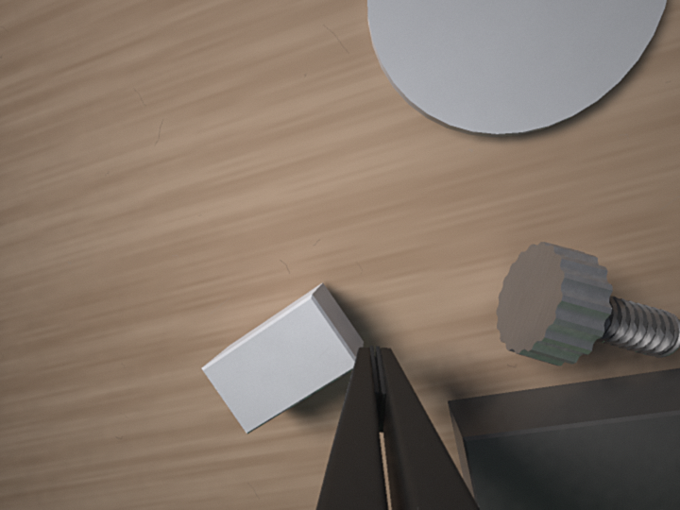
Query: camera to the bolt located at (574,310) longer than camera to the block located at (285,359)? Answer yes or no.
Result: no
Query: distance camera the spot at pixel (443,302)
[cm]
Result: I'd estimate 12.6 centimetres.
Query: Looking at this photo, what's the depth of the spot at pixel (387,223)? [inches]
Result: Approximately 4.9 inches.
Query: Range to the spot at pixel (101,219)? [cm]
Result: It's about 14.0 centimetres away.
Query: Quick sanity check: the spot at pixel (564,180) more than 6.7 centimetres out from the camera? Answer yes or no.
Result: yes
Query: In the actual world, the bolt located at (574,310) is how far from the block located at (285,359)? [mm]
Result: 91 millimetres or so.
